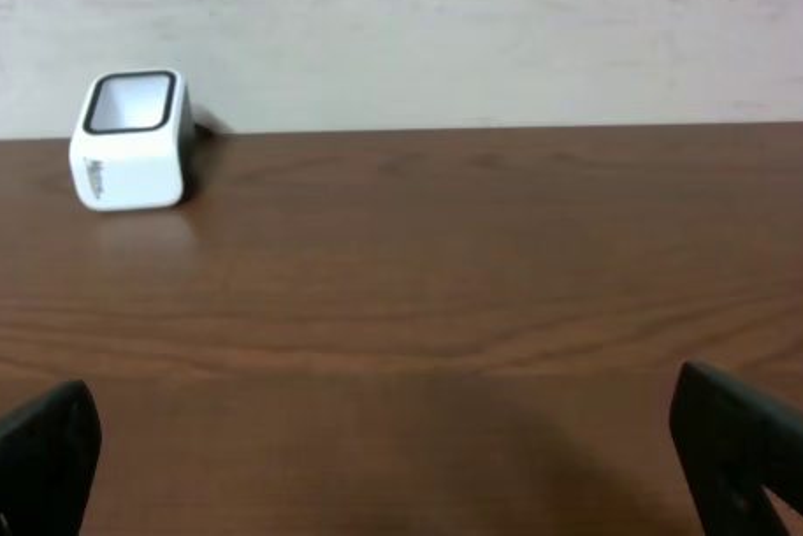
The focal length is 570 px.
Can you tell how far the white barcode scanner located at [134, 130] is from the camera in m? Format: JSON
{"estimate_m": 0.467}
Is the white barcode scanner located at [134, 130] left or right of the gripper, and by how much in m? Format: JSON Use signs: + is right.
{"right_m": -0.198}
